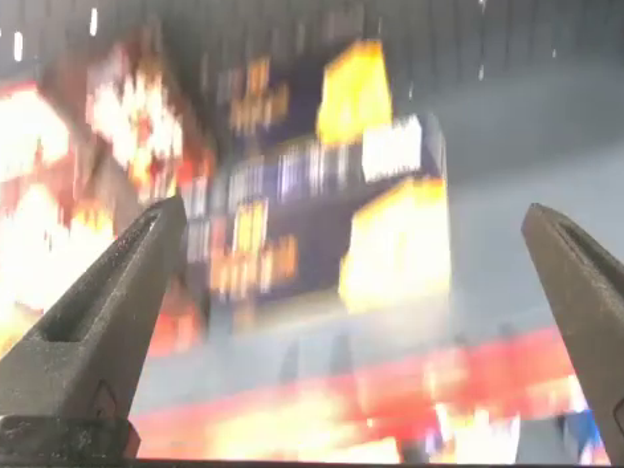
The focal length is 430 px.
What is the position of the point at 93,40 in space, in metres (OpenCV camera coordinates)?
(-0.209, -0.185, 0.416)

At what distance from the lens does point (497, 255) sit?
1.040 ft

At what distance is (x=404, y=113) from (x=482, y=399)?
0.977 feet

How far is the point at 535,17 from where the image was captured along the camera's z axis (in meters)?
0.416

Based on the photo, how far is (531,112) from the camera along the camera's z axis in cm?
41.4

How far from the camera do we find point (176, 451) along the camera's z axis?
0.924ft

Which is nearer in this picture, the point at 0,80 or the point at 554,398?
the point at 554,398

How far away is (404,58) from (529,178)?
17.4 centimetres

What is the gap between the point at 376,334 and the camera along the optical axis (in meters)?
0.297

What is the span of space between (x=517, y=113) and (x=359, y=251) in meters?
0.239

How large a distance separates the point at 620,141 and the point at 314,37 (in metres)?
0.289

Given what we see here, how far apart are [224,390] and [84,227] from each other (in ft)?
0.458

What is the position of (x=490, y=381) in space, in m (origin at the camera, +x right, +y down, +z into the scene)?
(0.112, 0.093, 0.268)

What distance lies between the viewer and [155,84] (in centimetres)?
39.8

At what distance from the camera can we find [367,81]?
1.418 ft

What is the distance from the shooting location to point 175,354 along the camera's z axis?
1.050ft

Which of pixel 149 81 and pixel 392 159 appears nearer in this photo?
pixel 392 159

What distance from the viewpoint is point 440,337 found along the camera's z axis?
284 millimetres

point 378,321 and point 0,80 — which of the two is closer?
point 378,321

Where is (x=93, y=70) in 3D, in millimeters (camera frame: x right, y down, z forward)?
(-187, -139, 372)

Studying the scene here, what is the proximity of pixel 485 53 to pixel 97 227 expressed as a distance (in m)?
0.393
